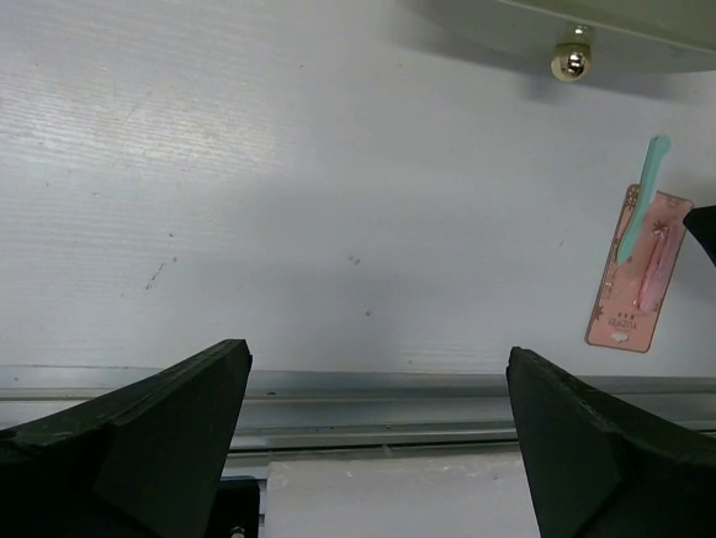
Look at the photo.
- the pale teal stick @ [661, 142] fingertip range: 349 mm.
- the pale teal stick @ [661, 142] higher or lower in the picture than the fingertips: Higher.
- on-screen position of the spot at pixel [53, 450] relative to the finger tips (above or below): Below.
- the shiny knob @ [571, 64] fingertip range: 229 mm.
